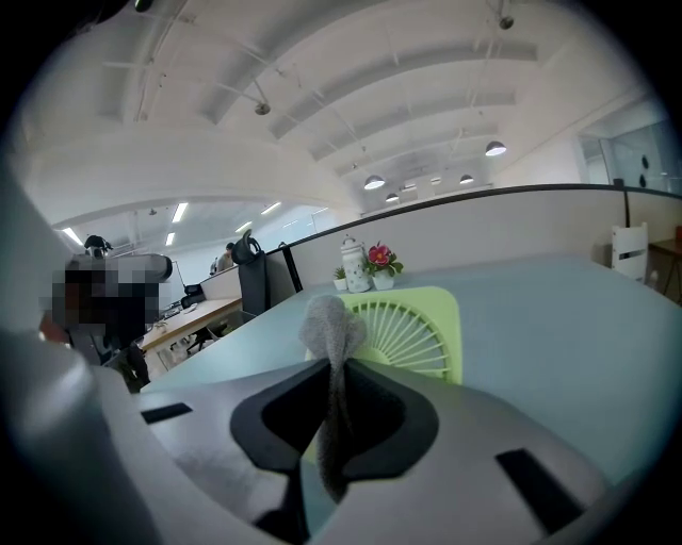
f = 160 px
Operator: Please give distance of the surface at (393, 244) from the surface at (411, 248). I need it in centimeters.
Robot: 7.2
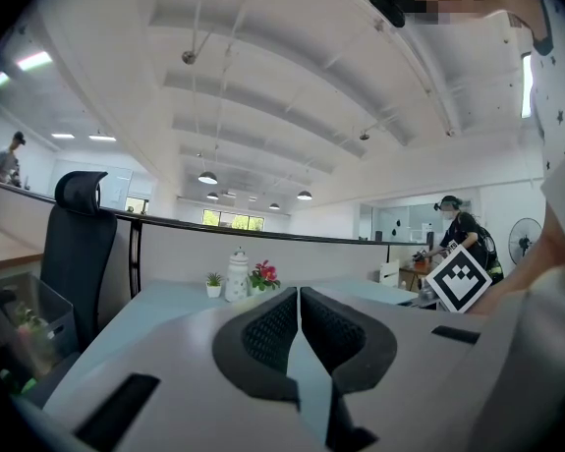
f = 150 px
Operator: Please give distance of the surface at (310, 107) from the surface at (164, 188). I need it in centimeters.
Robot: 494.5
